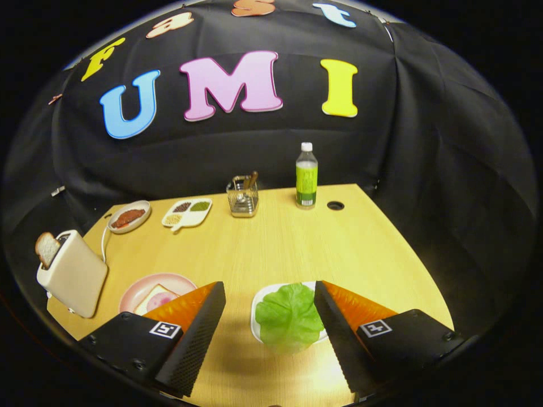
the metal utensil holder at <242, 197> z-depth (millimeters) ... 541
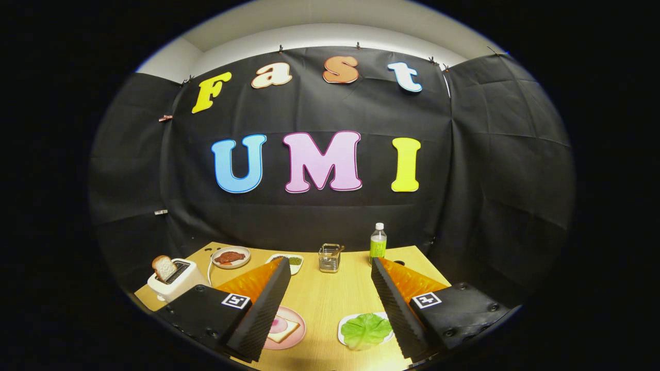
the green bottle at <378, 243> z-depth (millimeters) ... 598
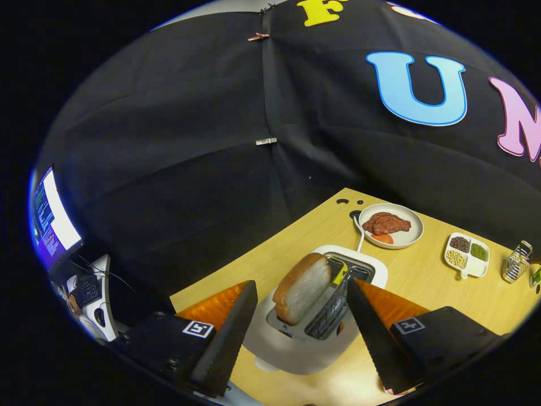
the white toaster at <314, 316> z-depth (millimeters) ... 160
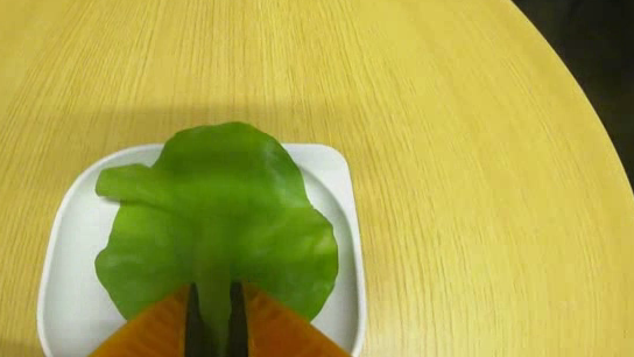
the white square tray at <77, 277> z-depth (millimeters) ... 142
